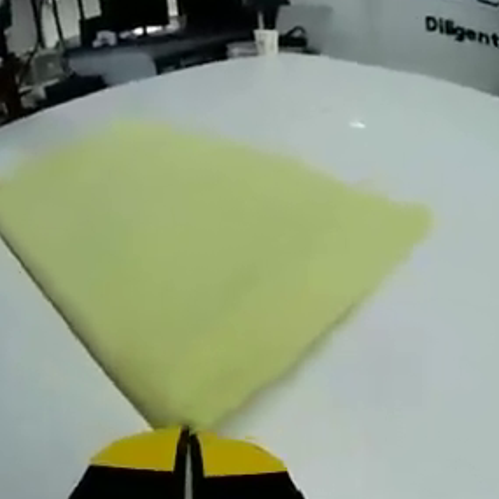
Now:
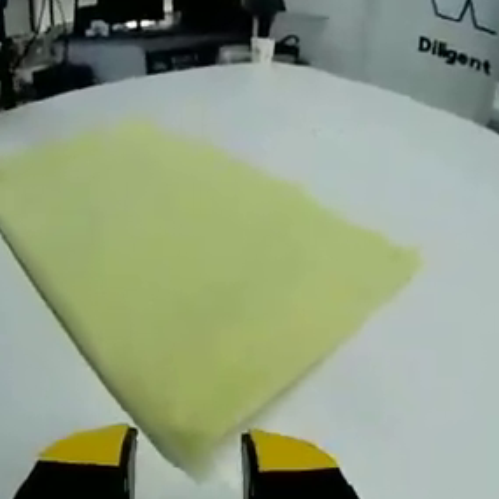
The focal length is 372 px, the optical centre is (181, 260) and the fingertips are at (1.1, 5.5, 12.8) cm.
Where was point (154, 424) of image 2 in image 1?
[155, 411]
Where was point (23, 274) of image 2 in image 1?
[29, 278]
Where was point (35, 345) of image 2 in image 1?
[37, 346]
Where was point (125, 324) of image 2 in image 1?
[126, 315]
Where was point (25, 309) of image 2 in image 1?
[26, 312]
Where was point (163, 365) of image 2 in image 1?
[165, 349]
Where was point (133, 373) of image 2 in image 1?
[137, 363]
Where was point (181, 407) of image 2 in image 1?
[183, 390]
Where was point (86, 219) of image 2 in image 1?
[86, 218]
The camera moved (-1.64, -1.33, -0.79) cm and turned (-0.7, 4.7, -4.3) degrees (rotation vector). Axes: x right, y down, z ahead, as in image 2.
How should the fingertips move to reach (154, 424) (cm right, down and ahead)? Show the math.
Match in image 1: (155, 411)
Lens distortion: large, but it mostly cancels out here
Corrected for the turn = (155, 411) rotated by (0.7, -4.7, 4.3) degrees = (113, 404)
Shift in x = 113 − 154 = -41 px
Pixels from centre = 113 − 181 = -68 px
Depth = (focal length × move right − pixels from centre × move ahead) ÷ shift = (372 × (-1.64) − (-68) × (-0.79)) ÷ (-41) = (-610.08 − 53.72) ÷ (-41) = -663.8 ÷ (-41) = 16.2 cm
Right of the camera ≈ -1.3 cm
Down from the camera ≈ 7.7 cm
Offset = (right, down, depth) − fingertips = (-1.3, 7.7, 16.2) − (1.1, 5.5, 12.8) = (-2.4, 2.2, 3.4) cm
Would the fingertips close on that exact spot? no
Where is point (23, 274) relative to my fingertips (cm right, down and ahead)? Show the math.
Match in image 1: (29, 278)
Lens distortion: large, but it mostly cancels out here
Corrected for the turn = (29, 278) rotated by (0.7, -4.7, 4.3) degrees = (-9, 261)
Shift in x = -9 − 23 = -32 px
Pixels from centre = -9 − 181 = -190 px
Depth = (focal length × move right − pixels from centre × move ahead) ÷ shift = (372 × (-1.64) − (-190) × (-0.79)) ÷ (-32) = (-610.08 − 150.1) ÷ (-32) = -760.18 ÷ (-32) = 23.8 cm
Right of the camera ≈ -10.8 cm
Down from the camera ≈ 0.9 cm
Offset = (right, down, depth) − fingertips = (-10.8, 0.9, 23.8) − (1.1, 5.5, 12.8) = (-11.9, -4.6, 11.0) cm
Would the fingertips close on that exact spot? no
